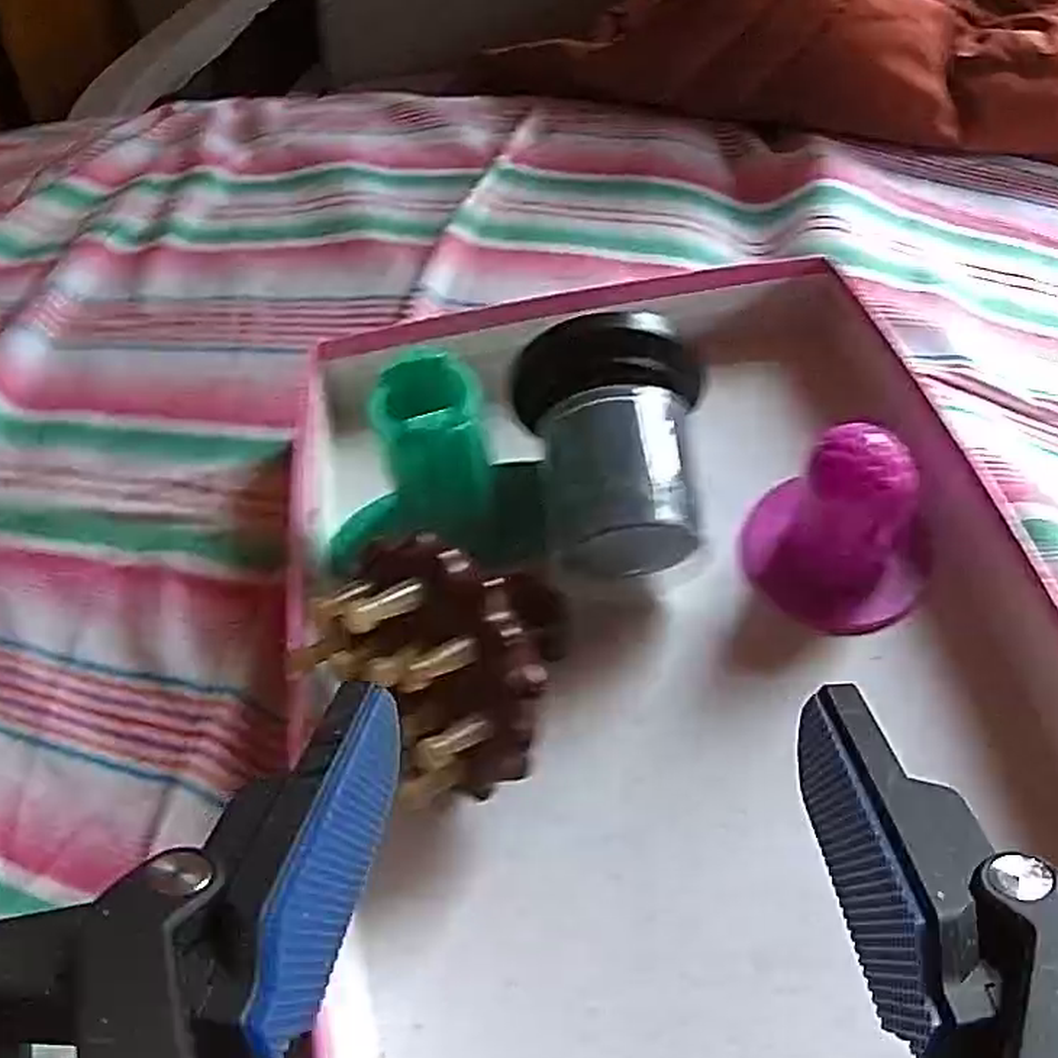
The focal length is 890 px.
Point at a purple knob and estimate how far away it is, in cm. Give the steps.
Pixel: (841, 534)
Edge pixels: (781, 612), (918, 466)
Apparent size = sqrt((918 - 781)**2 + (612 - 466)**2) = 200 px
Real size ~ 5.6 cm
Depth = focal length * real size / apparent size = 890 * 5.6 / 200 = 24.9 cm
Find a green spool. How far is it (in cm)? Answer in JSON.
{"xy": [436, 451], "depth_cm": 22.4}
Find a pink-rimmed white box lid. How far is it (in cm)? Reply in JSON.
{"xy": [996, 534], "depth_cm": 22.8}
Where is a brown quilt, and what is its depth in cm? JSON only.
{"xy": [1021, 31], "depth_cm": 40.9}
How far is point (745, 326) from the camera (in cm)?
31.5
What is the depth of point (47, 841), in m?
0.205
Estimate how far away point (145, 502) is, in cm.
29.2
